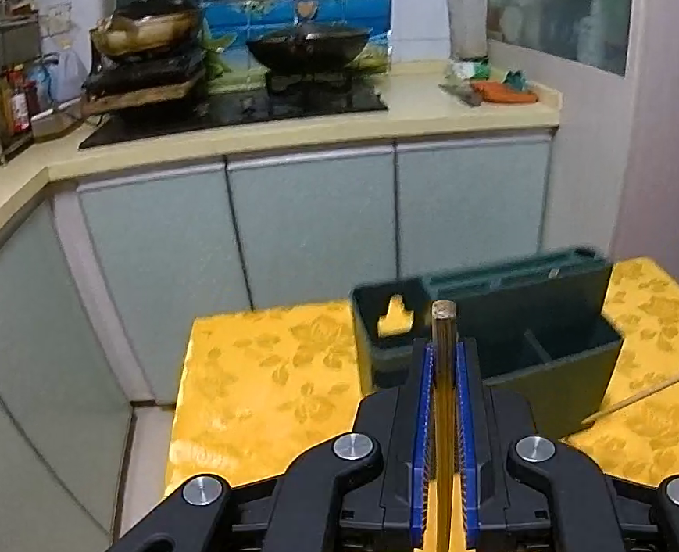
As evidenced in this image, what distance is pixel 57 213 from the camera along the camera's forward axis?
0.976 m

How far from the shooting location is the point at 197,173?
3.181 feet

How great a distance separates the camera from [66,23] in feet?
3.916

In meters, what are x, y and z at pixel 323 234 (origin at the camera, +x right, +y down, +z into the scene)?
(-0.038, -0.091, 1.078)

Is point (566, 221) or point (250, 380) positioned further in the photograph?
point (566, 221)

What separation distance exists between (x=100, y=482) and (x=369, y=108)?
110.0 centimetres

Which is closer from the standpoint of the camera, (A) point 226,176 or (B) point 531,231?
(A) point 226,176

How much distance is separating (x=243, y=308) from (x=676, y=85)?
1071 millimetres

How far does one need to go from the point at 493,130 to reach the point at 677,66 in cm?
43.1

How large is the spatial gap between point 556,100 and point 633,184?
30.0cm

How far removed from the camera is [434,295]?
0.332 metres

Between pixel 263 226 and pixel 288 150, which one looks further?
pixel 263 226

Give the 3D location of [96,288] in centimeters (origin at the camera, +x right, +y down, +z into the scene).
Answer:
(-61.1, 4.0, 108.9)

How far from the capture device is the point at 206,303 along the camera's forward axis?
1139 millimetres

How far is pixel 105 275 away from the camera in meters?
1.071

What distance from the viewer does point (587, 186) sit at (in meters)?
0.911

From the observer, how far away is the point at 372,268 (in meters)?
1.141

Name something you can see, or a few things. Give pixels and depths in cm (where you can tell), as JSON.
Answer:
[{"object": "dark green plastic utensil holder", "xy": [512, 327], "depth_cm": 35.2}, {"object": "dark brown chopstick", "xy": [441, 475]}, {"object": "small bench", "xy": [262, 390], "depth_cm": 49.1}, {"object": "pale wooden chopstick", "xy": [675, 379]}]
